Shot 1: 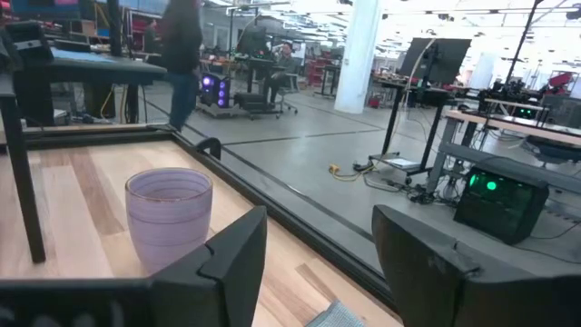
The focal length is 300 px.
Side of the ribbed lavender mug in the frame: left.
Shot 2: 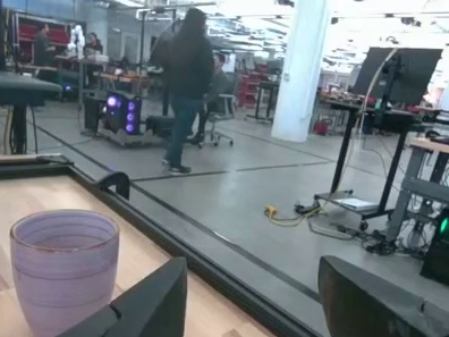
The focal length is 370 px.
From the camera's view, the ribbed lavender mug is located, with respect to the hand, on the left.
